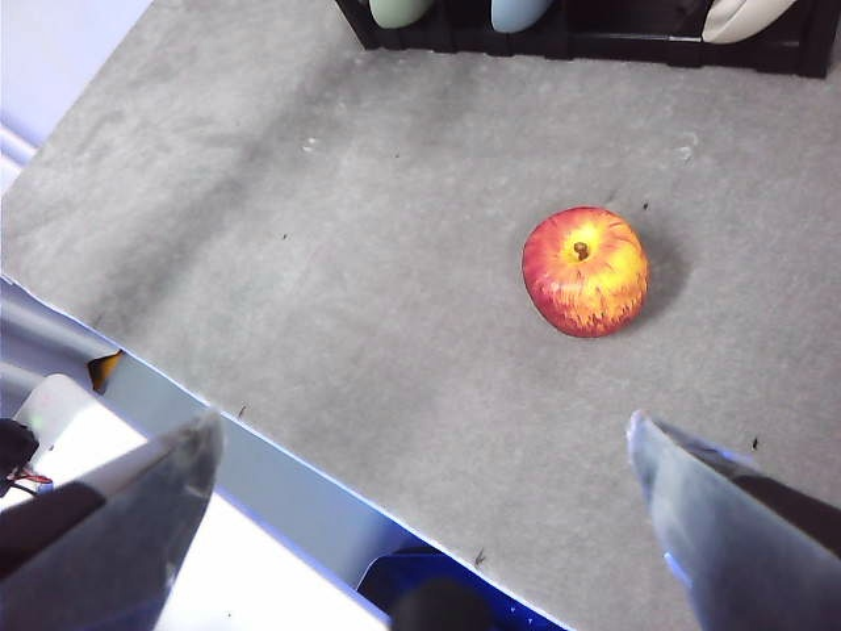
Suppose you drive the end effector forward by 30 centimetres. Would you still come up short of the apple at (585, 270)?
no
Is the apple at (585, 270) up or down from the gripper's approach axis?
In the tool frame, the vertical direction toward the apple at (585, 270) is down.
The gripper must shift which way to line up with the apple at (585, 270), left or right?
Relative to my fingers, the apple at (585, 270) is on my right.
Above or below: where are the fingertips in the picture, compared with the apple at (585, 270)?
The fingertips appear below the apple at (585, 270) in the picture.
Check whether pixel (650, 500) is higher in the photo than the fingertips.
No.
